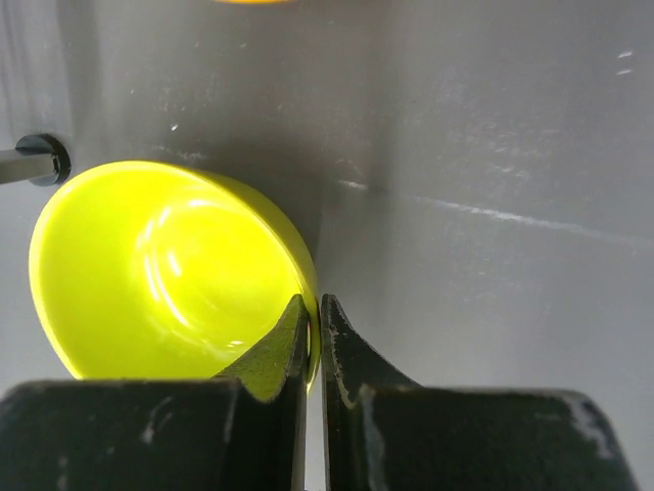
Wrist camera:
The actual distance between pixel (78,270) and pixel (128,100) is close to 75 millimeters.
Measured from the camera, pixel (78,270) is 162 millimeters away.
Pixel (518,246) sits 160 millimeters from the camera.
